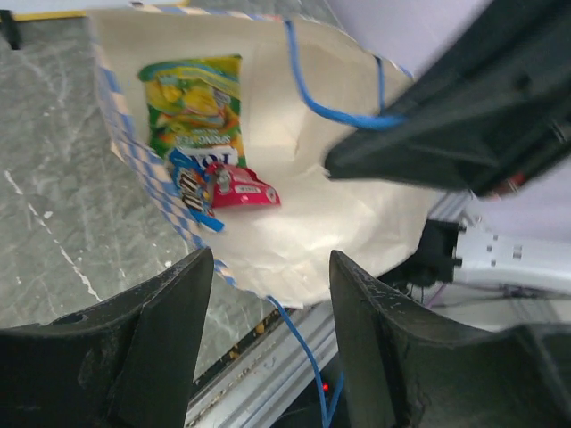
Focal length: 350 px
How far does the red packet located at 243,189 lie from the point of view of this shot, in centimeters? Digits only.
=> 42.0
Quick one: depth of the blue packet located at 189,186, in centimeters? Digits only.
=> 39.7
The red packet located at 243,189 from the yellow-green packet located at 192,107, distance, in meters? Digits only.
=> 0.120
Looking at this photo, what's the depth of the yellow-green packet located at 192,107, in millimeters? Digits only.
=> 427
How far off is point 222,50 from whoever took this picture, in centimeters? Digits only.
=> 43.6
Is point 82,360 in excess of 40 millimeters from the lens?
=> yep
